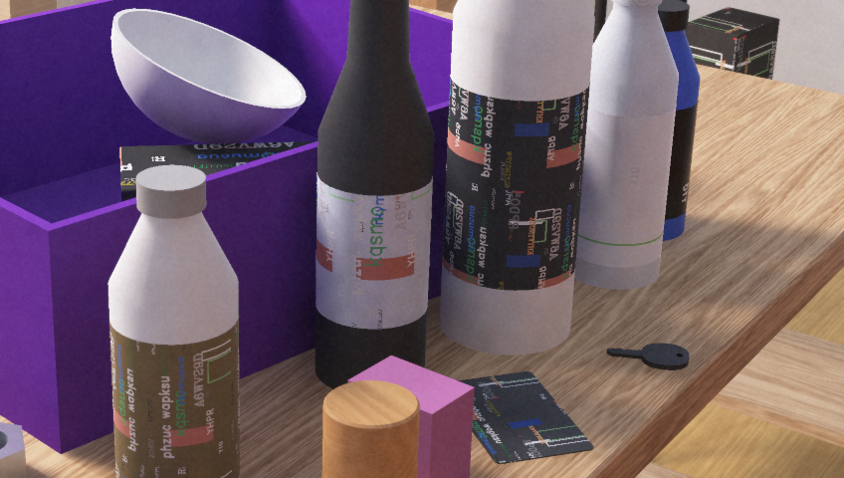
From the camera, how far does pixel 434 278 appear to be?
1.012m

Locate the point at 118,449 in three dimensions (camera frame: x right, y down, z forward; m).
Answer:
(-0.138, 0.096, 0.775)

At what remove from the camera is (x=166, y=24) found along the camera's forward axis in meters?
1.071

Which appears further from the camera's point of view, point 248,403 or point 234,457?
point 248,403

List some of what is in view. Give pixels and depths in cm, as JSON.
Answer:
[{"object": "bowl", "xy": [205, 68], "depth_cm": 108.4}, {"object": "card", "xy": [522, 419], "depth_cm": 88.6}]

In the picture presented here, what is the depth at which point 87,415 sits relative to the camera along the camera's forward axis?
844 millimetres

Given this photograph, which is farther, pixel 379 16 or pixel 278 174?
pixel 278 174

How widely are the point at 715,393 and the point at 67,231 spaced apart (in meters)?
0.389

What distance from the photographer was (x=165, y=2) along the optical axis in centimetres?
117.9

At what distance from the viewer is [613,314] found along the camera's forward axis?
1.006 m

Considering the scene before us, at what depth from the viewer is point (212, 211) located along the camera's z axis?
0.864 metres

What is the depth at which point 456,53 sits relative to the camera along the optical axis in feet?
2.984

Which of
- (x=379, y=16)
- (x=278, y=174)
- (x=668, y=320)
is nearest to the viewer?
(x=379, y=16)

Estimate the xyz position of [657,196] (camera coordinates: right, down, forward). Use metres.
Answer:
(0.141, -0.025, 1.022)

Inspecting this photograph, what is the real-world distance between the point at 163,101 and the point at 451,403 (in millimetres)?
294

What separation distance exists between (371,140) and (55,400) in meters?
0.200

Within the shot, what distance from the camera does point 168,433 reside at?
75.5 cm

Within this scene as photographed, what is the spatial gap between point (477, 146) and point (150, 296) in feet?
0.798
